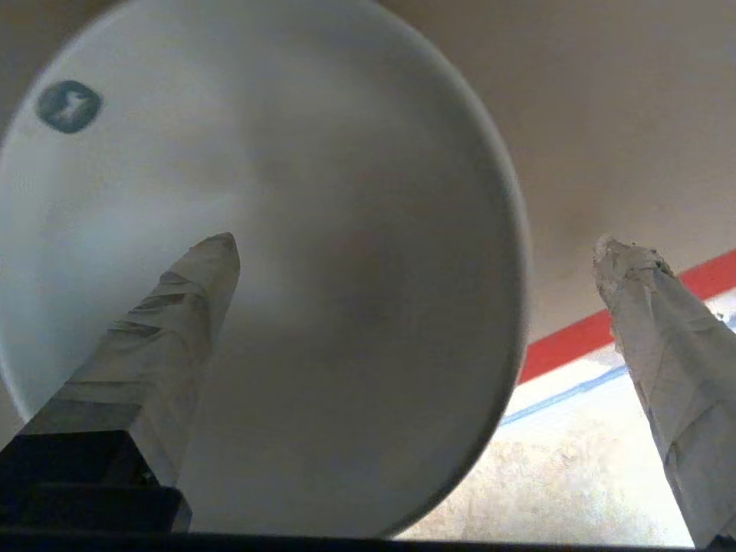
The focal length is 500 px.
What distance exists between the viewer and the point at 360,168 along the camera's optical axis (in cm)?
13.4

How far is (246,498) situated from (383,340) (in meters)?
0.05

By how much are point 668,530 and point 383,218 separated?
2.229ft

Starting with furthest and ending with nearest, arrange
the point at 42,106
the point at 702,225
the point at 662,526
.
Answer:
the point at 662,526 → the point at 702,225 → the point at 42,106

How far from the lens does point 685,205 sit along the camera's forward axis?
13.7cm

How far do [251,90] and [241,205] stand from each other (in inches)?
1.43

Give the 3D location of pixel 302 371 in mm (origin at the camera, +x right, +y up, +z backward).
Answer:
(-19, -28, -144)

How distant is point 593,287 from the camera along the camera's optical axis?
0.475 ft

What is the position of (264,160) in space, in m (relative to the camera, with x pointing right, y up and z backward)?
(-0.030, 0.033, -0.142)

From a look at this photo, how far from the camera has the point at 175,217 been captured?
0.15 metres

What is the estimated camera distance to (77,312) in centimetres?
13.4

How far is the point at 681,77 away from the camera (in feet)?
0.44

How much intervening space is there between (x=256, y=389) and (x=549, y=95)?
12.2cm

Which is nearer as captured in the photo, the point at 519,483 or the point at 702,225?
the point at 702,225

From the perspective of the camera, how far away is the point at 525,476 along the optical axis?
0.65m

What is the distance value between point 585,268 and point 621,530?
62.8 cm

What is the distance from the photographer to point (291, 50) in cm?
11.1

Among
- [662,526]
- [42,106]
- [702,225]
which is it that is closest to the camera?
[42,106]

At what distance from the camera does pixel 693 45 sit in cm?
13.3

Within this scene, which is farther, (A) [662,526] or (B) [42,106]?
(A) [662,526]

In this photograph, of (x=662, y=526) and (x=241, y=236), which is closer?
(x=241, y=236)

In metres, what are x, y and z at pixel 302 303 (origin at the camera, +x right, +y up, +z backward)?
(-0.020, -0.008, -0.149)

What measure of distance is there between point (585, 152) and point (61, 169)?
0.465ft
